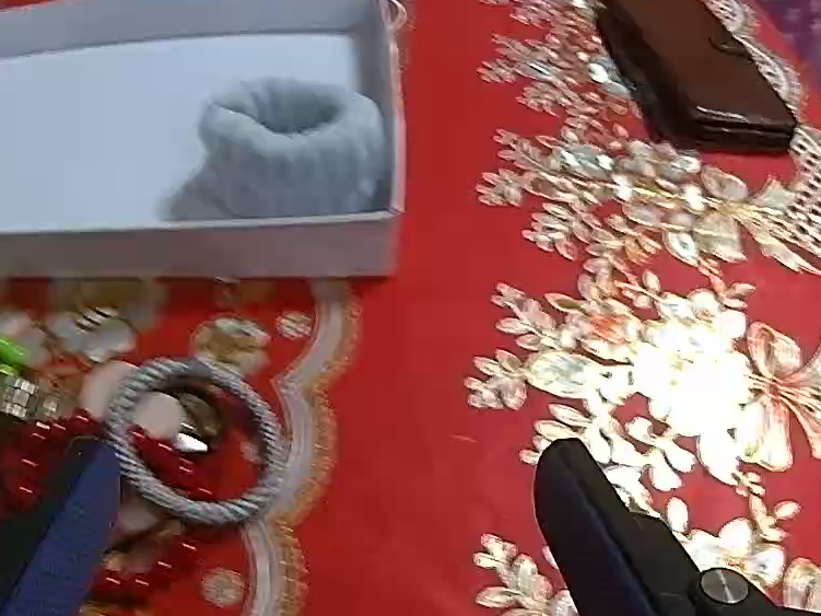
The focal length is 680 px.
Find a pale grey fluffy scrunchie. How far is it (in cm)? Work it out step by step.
Position in the image: (289, 146)
Endpoints: (206, 148), (386, 148)
Apparent span = 386 - 206 = 180 px
Physical span ≈ 7.2 cm
Depth = focal length × physical span / apparent span = 680 × 7.2 / 180 = 27.2 cm
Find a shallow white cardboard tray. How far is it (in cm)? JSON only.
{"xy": [34, 141], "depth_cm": 34.1}
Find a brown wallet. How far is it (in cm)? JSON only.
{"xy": [702, 91], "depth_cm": 32.1}
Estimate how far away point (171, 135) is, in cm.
33.4
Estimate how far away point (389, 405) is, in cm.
22.9
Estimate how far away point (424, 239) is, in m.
0.281
